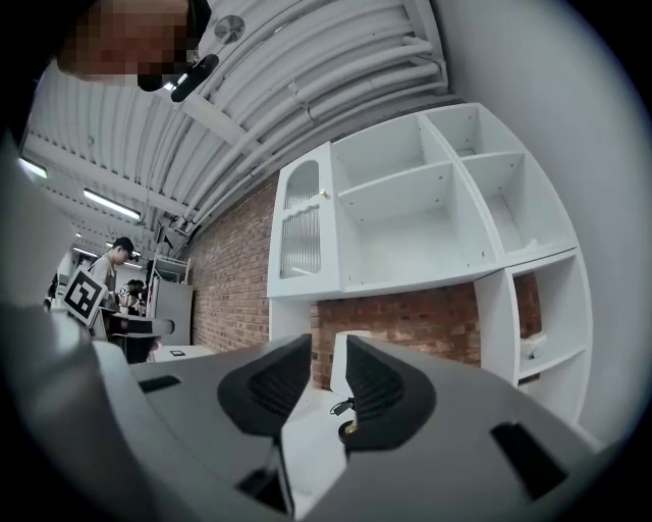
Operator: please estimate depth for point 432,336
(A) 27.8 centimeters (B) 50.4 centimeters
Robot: B
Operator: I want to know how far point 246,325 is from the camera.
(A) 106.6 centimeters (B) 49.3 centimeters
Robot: A
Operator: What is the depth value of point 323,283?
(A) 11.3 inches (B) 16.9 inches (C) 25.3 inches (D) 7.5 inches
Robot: B
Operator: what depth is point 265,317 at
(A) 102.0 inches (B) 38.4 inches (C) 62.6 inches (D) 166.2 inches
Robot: B
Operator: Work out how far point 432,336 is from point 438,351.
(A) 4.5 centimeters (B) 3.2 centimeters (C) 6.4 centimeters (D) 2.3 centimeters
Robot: C
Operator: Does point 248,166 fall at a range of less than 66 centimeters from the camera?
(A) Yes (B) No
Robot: B
